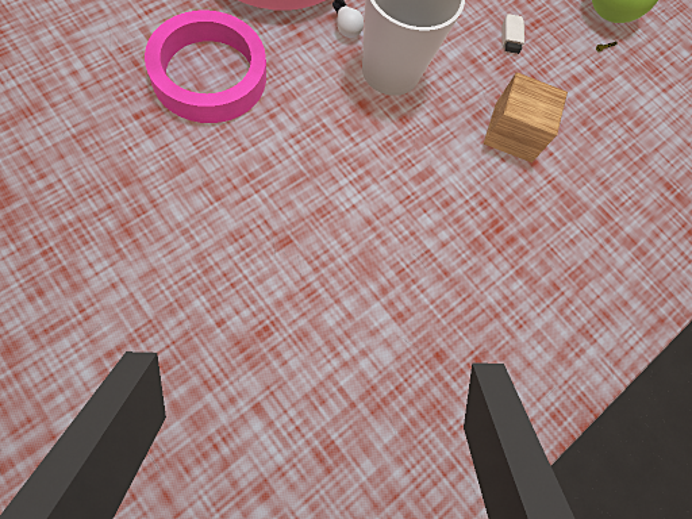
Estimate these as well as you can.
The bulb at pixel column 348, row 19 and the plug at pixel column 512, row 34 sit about 16.7 cm from each other.
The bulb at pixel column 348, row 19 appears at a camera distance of 47.5 cm.
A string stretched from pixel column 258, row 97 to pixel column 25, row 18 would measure 22.0 cm.
